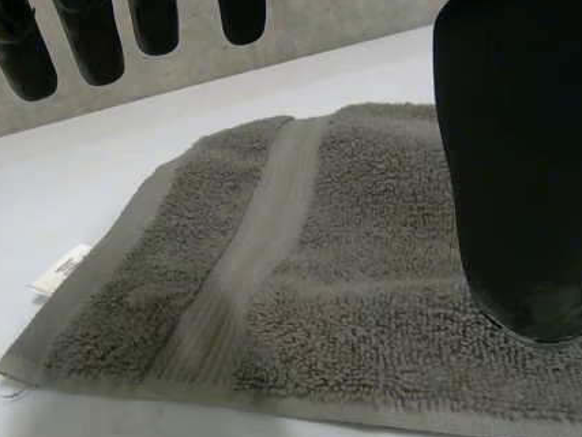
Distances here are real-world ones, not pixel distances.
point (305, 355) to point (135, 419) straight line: 6.6 cm
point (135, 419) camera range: 19.0 cm
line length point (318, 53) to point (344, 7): 7.5 cm
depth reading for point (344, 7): 76.5 cm
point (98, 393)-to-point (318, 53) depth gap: 56.1 cm
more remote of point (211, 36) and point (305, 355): Point (211, 36)
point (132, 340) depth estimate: 22.2 cm
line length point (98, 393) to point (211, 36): 59.4 cm
